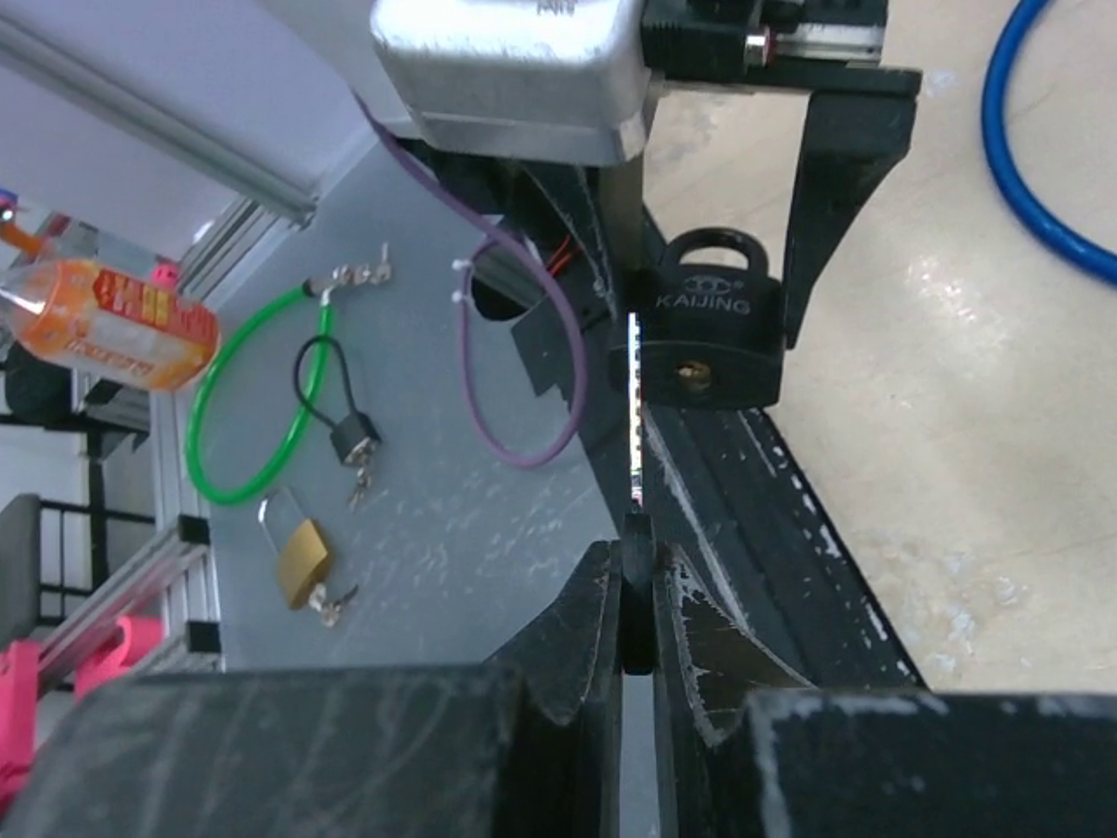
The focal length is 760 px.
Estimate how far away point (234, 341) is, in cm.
74.6
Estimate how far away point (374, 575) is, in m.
0.558
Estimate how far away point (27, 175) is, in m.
0.810
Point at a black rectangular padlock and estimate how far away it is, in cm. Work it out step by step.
Location: (705, 306)
Opposite edges: (640, 322), (781, 316)
Size in the image = √((781 − 640)² + (322 − 316)²) = 141 px
Actual size ≈ 4.6 cm
Distance from the camera = focal length × actual size ÷ size in the image = 760 × 4.6 ÷ 141 = 24.8 cm
